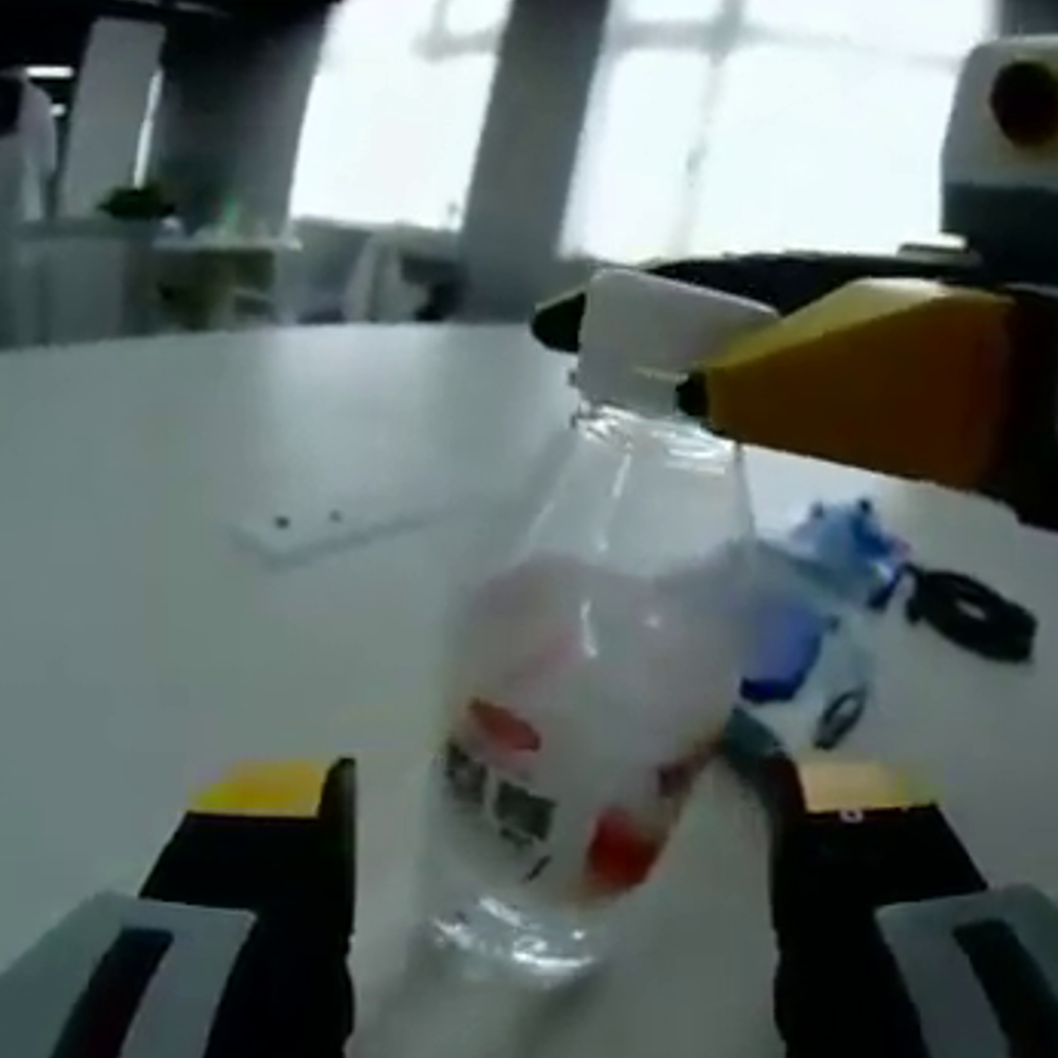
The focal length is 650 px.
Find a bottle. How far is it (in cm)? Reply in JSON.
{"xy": [597, 640], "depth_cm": 9.7}
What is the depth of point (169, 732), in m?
0.197
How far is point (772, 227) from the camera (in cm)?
231.9
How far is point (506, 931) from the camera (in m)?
0.123
